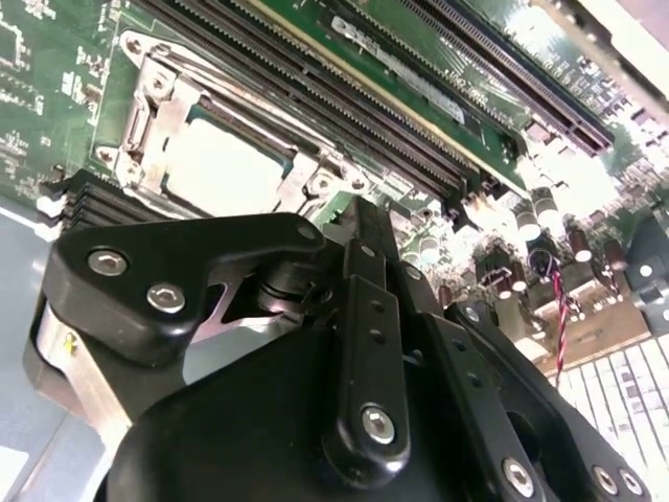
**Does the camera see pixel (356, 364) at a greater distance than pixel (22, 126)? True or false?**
false

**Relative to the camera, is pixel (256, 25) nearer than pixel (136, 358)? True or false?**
false

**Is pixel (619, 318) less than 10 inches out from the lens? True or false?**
true

